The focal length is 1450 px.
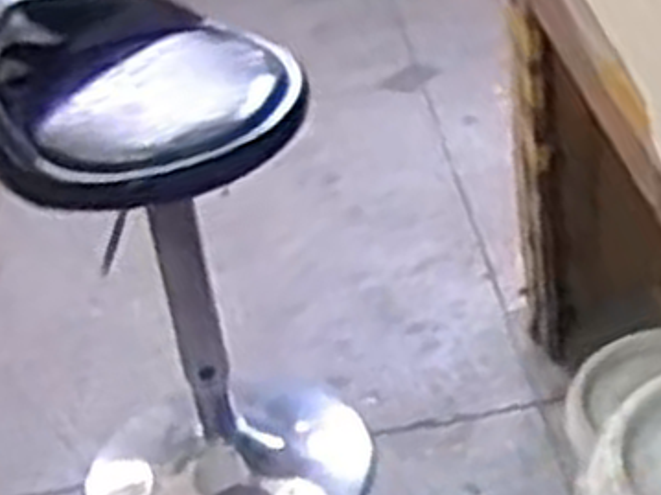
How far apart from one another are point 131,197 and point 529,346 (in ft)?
2.46

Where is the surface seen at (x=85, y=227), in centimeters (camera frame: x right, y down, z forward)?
(-40.7, -3.4, 242.9)

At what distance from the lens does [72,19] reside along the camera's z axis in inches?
65.89

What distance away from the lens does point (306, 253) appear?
2.36 metres

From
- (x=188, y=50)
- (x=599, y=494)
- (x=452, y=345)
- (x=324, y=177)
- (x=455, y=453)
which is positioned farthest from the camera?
(x=324, y=177)

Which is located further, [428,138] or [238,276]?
[428,138]

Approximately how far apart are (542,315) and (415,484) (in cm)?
36.5

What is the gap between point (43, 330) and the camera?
2.24 metres

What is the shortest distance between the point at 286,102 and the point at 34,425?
75.5cm

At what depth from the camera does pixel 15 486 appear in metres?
1.99

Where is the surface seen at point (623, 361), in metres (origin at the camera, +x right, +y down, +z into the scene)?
(0.333, 0.130, 1.648)

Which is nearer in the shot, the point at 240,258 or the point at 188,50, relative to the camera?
the point at 188,50

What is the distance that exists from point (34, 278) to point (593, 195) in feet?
3.05

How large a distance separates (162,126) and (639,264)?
731 millimetres

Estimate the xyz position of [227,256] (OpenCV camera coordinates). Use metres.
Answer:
(-0.167, 0.015, 2.368)

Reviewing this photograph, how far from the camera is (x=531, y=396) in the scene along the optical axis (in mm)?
1957

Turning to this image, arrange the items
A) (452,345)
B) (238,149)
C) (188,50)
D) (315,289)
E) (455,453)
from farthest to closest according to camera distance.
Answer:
(315,289), (452,345), (455,453), (188,50), (238,149)

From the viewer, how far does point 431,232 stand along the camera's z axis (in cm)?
226.5

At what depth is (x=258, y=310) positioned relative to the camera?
90.97 inches

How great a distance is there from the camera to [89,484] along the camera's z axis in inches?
78.40

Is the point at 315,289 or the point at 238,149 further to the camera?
the point at 315,289

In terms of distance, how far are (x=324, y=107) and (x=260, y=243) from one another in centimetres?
48.2

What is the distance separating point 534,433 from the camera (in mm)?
1922
